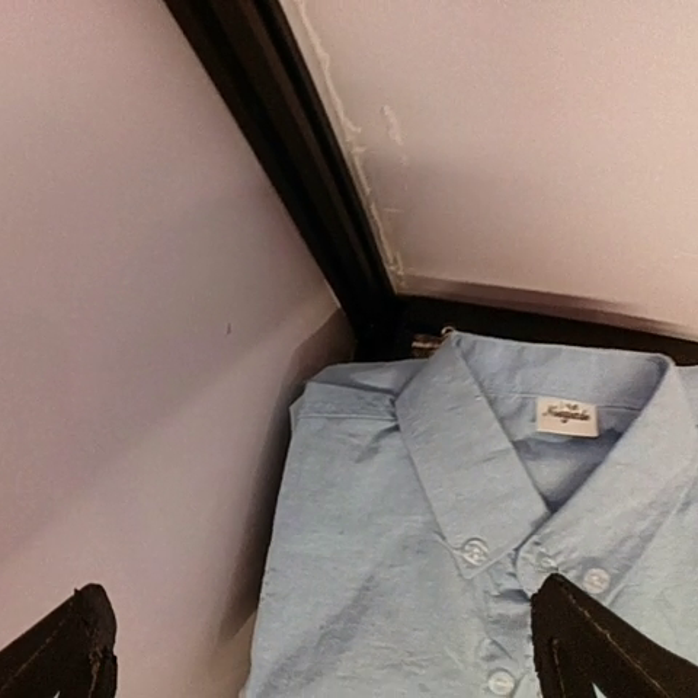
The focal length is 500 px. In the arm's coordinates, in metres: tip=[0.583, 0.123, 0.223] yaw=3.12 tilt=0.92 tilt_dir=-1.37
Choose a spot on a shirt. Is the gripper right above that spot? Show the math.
Shirt: pixel (431, 508)
Spot straight below the gripper: (407, 596)
Error right in the image: about 0.013 m
Error up in the image: about 0.041 m
Image right, in the arm's axes = (cos(yaw), sin(yaw)) = (cos(3.12), sin(3.12)) = (-1.000, 0.022)
Image up, in the arm's axes = (-sin(yaw), cos(yaw)) = (-0.022, -1.000)
Move = error right * image right + error up * image up = 0.013 * (-1.000, 0.022) + 0.041 * (-0.022, -1.000) = (-0.014, -0.041) m
Goal = tip + move = (0.583, 0.123) + (-0.014, -0.041) = (0.569, 0.082) m
Length of the move = sqrt((-0.014)^2 + (-0.041)^2) = 0.043 m
Lined up (within 0.02 m)? 0.043 >= 0.02, so no
